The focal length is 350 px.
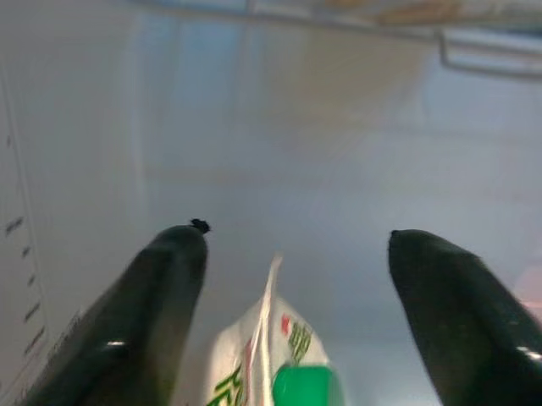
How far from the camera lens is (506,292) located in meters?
0.065

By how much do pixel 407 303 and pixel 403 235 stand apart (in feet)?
0.070

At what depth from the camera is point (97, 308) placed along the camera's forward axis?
6.1cm

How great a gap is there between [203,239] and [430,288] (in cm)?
5.9

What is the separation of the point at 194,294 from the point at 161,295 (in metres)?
0.017

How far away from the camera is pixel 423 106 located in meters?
0.187

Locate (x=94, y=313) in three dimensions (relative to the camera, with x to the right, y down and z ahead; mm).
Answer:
(-32, 19, 61)

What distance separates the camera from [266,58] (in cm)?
16.9

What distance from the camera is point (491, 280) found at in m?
0.067

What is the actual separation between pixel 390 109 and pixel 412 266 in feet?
0.405

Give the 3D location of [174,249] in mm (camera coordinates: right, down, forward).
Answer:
(-22, 10, 77)

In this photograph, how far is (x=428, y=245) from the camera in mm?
85

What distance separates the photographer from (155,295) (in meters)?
0.065

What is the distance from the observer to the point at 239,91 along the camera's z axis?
0.574ft

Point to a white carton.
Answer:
[271, 364]
